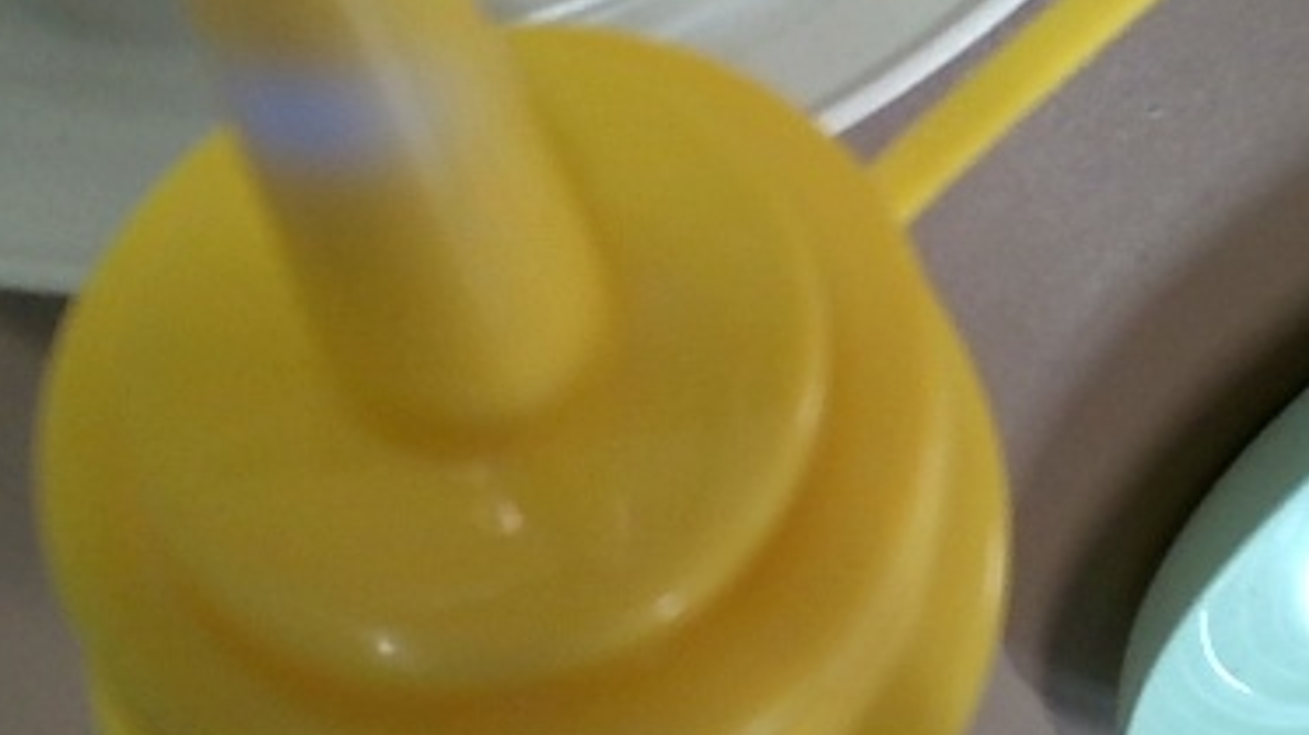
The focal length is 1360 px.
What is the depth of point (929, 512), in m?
0.096
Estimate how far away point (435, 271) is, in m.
0.085
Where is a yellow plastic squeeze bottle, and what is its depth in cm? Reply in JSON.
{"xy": [523, 463], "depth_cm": 8.6}
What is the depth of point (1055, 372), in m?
0.216
